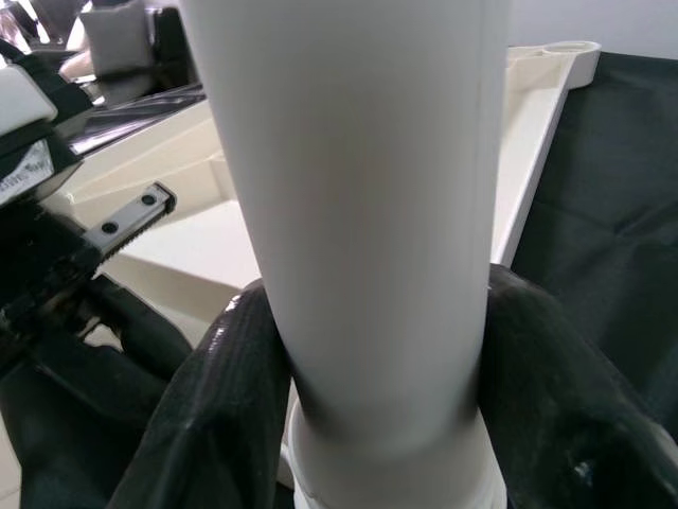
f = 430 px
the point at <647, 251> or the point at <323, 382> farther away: The point at <647, 251>
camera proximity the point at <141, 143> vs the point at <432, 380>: The point at <432, 380>
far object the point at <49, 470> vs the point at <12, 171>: The point at <49, 470>
